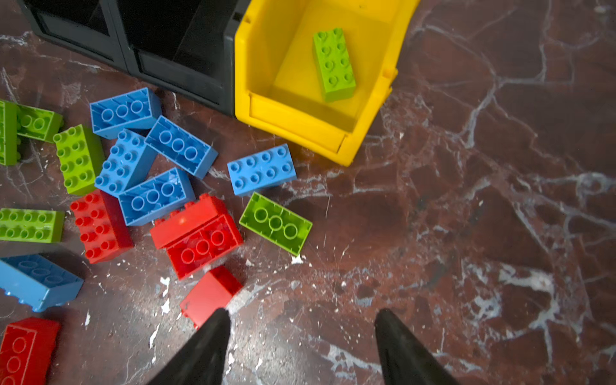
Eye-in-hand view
Range to the spot at (488, 338) (cm)? Round it.
21

Need depth of the yellow container at (299, 120) from the camera. In cm, please. Round it.
20

Which one is closer to the lens, the spot at (216, 339) or the small red lego at (210, 294), in this image?
spot at (216, 339)

closer one? the spot at (113, 15) / the spot at (113, 94)
spot at (113, 15)

What depth would a depth sensor at the camera report for the spot at (314, 209) (cm)? Round it.
23

Straight-line distance, the small red lego at (210, 294) to the yellow container at (299, 120) (cm)? Round it.
17

